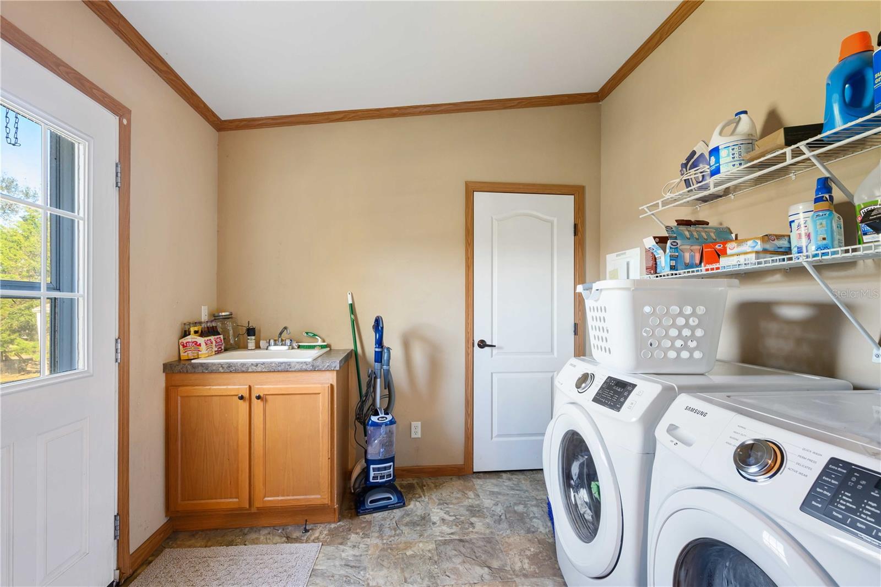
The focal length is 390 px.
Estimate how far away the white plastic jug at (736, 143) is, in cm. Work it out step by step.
Edges: (747, 111), (710, 177)
Actual span ≈ 27.1 cm
Span in the image = √((747 − 710)² + (177 − 111)²) = 76 px
Distance = focal length × actual span ÷ span in the image = 390 × 27.1 ÷ 76 = 139.1 cm
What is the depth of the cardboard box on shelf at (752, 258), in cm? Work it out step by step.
Edges: (719, 262), (788, 253)
Actual span ≈ 22.9 cm
Span in the image = √((788 − 719)² + (262 − 253)²) = 70 px
Distance = focal length × actual span ÷ span in the image = 390 × 22.9 ÷ 70 = 127.6 cm
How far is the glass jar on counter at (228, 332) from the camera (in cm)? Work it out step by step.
Edges: (223, 311), (237, 348)
Actual span ≈ 25.3 cm
Span in the image = √((237 − 223)² + (348 − 311)²) = 40 px
Distance = focal length × actual span ÷ span in the image = 390 × 25.3 ÷ 40 = 246.7 cm
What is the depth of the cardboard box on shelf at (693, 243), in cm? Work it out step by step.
Edges: (667, 238), (733, 238)
Actual span ≈ 26.5 cm
Span in the image = 733 − 667 = 66 px
Distance = focal length × actual span ÷ span in the image = 390 × 26.5 ÷ 66 = 156.6 cm
